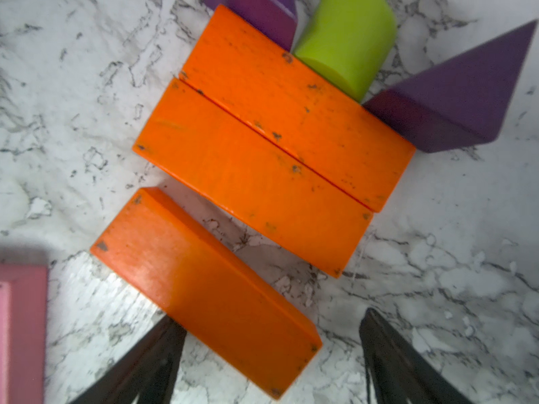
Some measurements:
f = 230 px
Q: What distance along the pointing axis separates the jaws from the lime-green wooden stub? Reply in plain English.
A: Estimated 33 millimeters.
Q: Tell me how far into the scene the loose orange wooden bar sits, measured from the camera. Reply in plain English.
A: The loose orange wooden bar sits about 83 millimeters away.
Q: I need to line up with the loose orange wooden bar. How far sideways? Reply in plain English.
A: I'd say 27 millimeters to the left.
